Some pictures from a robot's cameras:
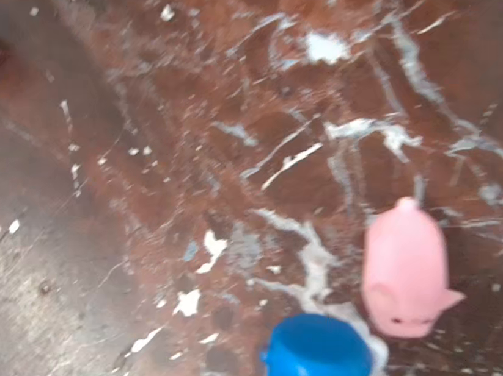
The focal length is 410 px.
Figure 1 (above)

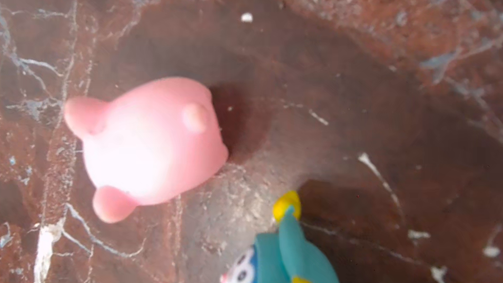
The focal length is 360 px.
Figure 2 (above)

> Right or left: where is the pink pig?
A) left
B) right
A
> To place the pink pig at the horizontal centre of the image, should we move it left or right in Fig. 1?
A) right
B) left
B
